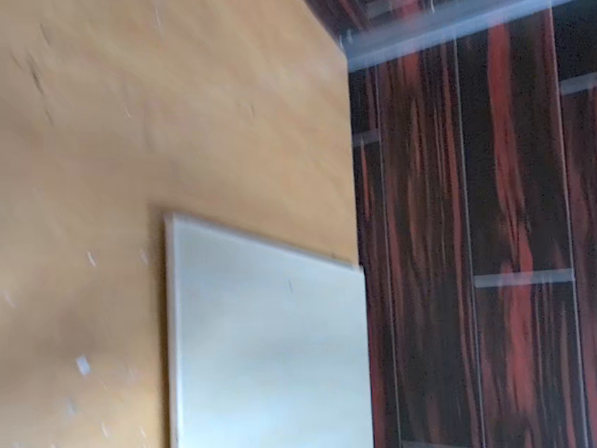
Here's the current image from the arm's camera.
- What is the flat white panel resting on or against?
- The light tan surface
- quick q: the surface at <393, 314> under 350 mm from the cam?
- Nope
- Judging by depth only, is the surface at <83, 222> nearer to the viewer than the pale flat board seen at <270, 390>?
- Yep
- which one is more distant the surface at <167, 292> or the surface at <432, 205>
- The surface at <432, 205>
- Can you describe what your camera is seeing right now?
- I see a light tan, wood-like surface with small pale flecks and a few dark marks, and a flat white panel lying against it near the bottom. To the right is a dark surface with reddish streaks, divided by pale grey lines like planks or tiles. The picture is tilted and somewhat blurry.
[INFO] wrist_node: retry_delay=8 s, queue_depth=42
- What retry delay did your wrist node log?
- The logged retry delay was 8 s.
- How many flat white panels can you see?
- Just one
- I want to know how far the surface at <393, 314> is from the pale flat board seen at <270, 390>.
- 365 mm
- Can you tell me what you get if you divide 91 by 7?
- Dividing 91 by 7 gives 13.
